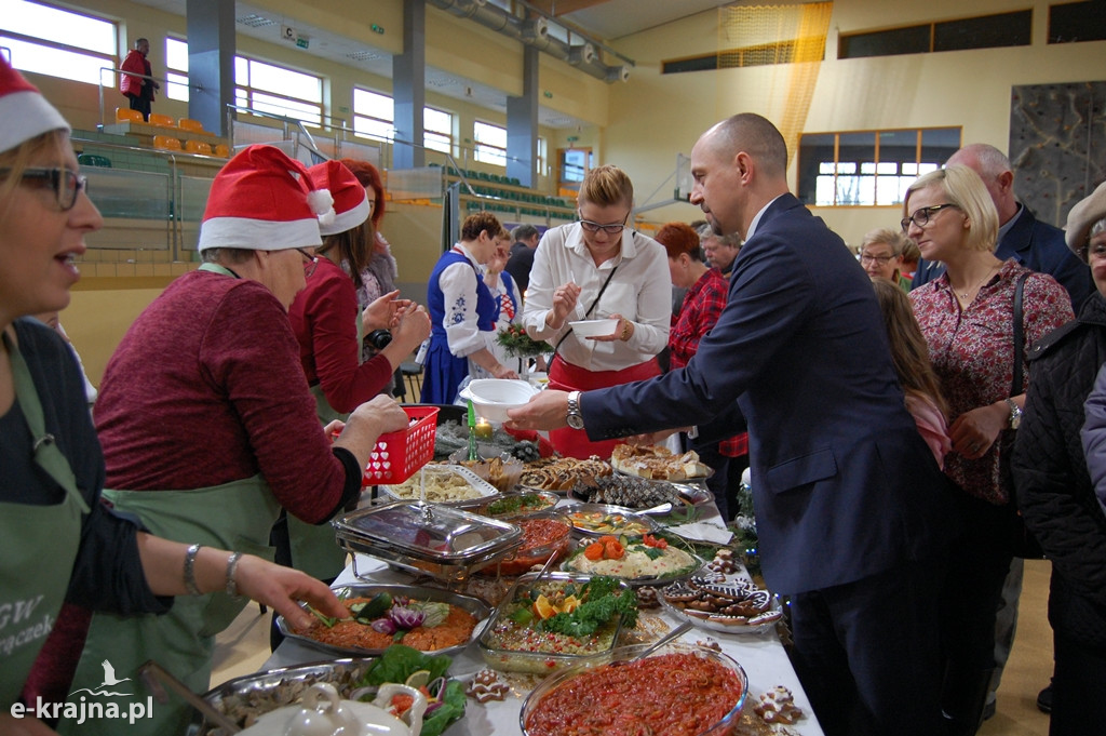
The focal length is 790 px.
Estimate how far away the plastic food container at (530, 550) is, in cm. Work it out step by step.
Endpoints: (482, 570), (570, 523)
True size: about 22.9 cm
Size in pixels = sqrt((570 - 482)^2 + (570 - 523)^2) = 100 px
Distance from the camera = focal length * true size / size in pixels = 790 * 22.9 / 100 = 180.9 cm
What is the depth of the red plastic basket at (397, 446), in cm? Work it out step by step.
Endpoints: (419, 405), (392, 484)
True size: about 18.0 cm
Size in pixels = sqrt((419 - 392)^2 + (484 - 405)^2) = 83 px
Distance from the camera = focal length * true size / size in pixels = 790 * 18.0 / 83 = 171.3 cm
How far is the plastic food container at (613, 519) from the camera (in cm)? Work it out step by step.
Endpoints: (566, 518), (655, 526)
True size: about 23.0 cm
Size in pixels = sqrt((655 - 566)^2 + (526 - 518)^2) = 89 px
Distance from the camera = focal length * true size / size in pixels = 790 * 23.0 / 89 = 204.2 cm
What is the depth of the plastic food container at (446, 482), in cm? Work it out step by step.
Endpoints: (380, 486), (495, 498)
True size: about 31.0 cm
Size in pixels = sqrt((495 - 380)^2 + (498 - 486)^2) = 116 px
Distance from the camera = focal length * true size / size in pixels = 790 * 31.0 / 116 = 211.1 cm
